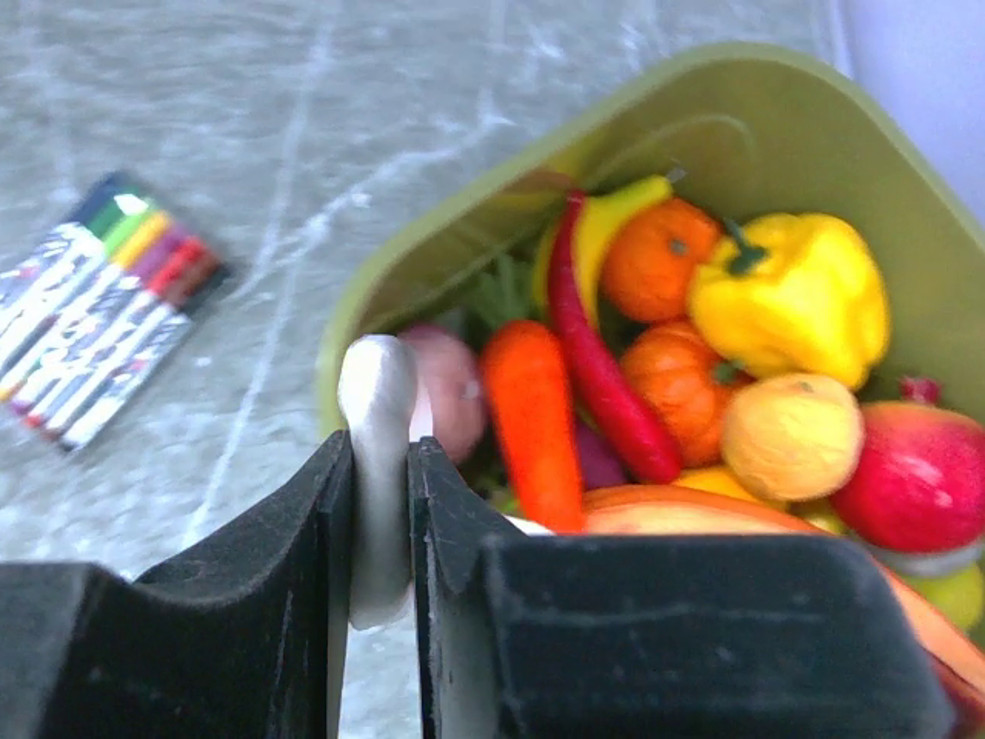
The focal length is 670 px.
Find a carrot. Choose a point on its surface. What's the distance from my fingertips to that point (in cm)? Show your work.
Where the fingertips would meet: at (383, 450), depth ≈ 14.9 cm
Carrot: at (520, 361), depth ≈ 31.8 cm
Forward = object depth - fingertip depth = 31.8 - 14.9 = 16.9 cm
Right of the fingertips ≈ 5.9 cm
Down from the fingertips ≈ -2.1 cm
Straight-line distance = √(forward² + right² + down²) = √(16.9² + 5.9² + (-2.1)²) = 18.0 cm
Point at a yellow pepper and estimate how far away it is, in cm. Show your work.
Pixel: (784, 296)
Opposite edges: (693, 283), (886, 308)
Span in pixels = √((886 - 693)² + (308 - 283)²) = 195 px
Actual span ≈ 9.0 cm
Distance from the camera = focal length · actual span / span in pixels = 670 · 9.0 / 195 = 30.9 cm
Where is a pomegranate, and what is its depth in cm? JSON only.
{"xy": [921, 501], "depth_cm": 29.4}
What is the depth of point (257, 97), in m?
0.43
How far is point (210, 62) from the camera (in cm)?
43.0
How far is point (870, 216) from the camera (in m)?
0.31
